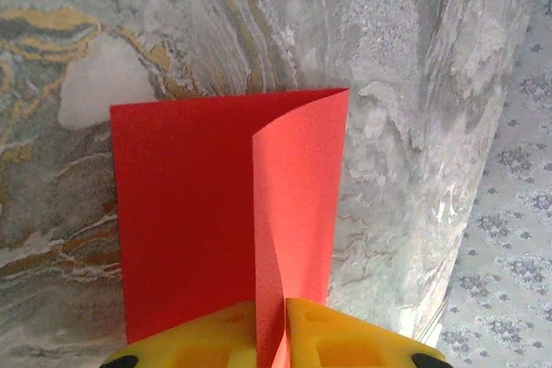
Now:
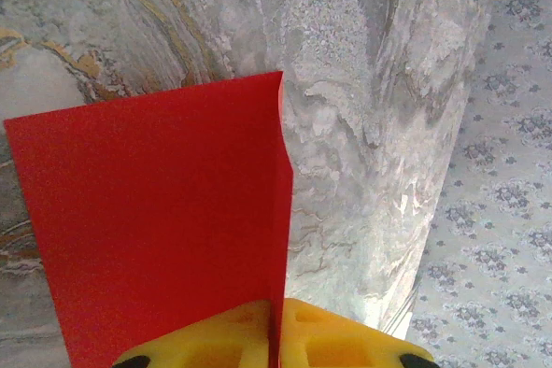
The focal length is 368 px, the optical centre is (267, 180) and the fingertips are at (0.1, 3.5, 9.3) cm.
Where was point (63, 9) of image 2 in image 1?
out of view
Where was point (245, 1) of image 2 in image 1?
out of view
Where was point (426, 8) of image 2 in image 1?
[473, 7]
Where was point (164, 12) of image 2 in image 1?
[235, 2]
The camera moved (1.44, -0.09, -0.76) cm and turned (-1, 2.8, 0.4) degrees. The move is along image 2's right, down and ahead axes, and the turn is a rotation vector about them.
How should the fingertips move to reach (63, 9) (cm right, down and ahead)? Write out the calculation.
Match in image 1: out of view, so can't triangulate
Estimated depth ≈ 7.5 cm
Right of the camera = (x − centre x) × depth ÷ focal length = (63 − 267) × 7.5 ÷ 368 = -4.2 cm
Down from the camera = (y − centre y) × depth ÷ focal length = (9 − 180) × 7.5 ÷ 368 = -3.5 cm
Offset = (right, down, depth) − fingertips = (-4.2, -3.5, 7.5) − (0.1, 3.5, 9.3) = (-4.3, -7.0, -1.8) cm
Would the fingertips close on that exact spot? no
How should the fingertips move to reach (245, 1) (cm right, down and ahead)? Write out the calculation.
Match in image 1: out of view, so can't triangulate
Estimated depth ≈ 11.8 cm
Right of the camera = (x − centre x) × depth ÷ focal length = (245 − 267) × 11.8 ÷ 368 = -0.7 cm
Down from the camera = (y − centre y) × depth ÷ focal length = (1 − 180) × 11.8 ÷ 368 = -5.7 cm
Offset = (right, down, depth) − fingertips = (-0.7, -5.7, 11.8) − (0.1, 3.5, 9.3) = (-0.8, -9.2, 2.5) cm
Would the fingertips close on that exact spot? no
